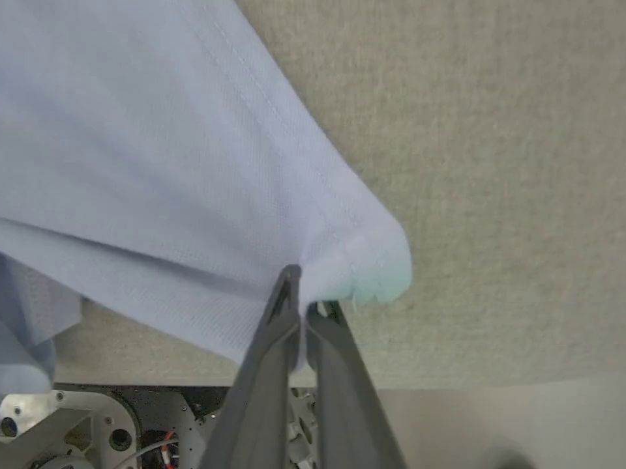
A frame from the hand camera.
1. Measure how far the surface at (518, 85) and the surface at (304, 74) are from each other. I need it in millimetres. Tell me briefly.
Somewhere around 76 millimeters.
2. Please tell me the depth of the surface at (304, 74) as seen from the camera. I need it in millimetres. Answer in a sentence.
Its depth is about 111 millimeters.
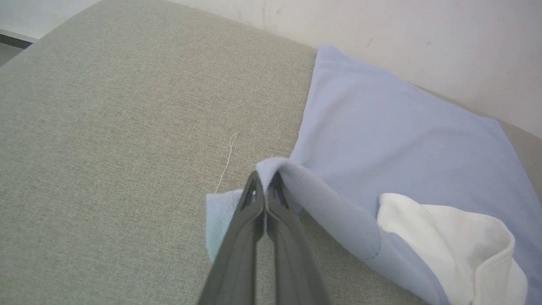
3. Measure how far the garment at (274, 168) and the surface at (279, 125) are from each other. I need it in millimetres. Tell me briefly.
Somewhere around 172 millimeters.
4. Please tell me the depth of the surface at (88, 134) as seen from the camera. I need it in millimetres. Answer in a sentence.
Its depth is about 211 millimeters.
